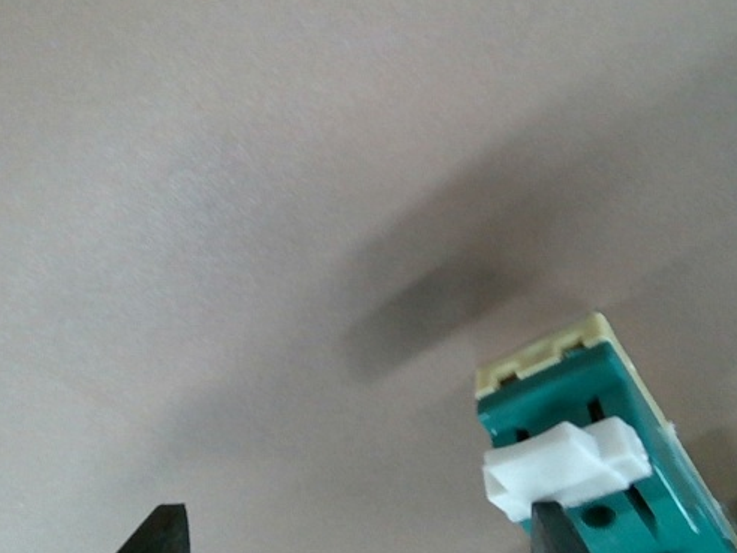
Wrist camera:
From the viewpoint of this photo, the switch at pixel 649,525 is 14.4 cm away.
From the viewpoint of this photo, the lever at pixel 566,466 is 13.8 cm away.
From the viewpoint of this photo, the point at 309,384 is 20.2 cm away.
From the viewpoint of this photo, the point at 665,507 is 14.1 cm away.
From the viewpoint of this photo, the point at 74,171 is 18.5 cm away.
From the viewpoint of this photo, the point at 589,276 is 16.6 cm away.
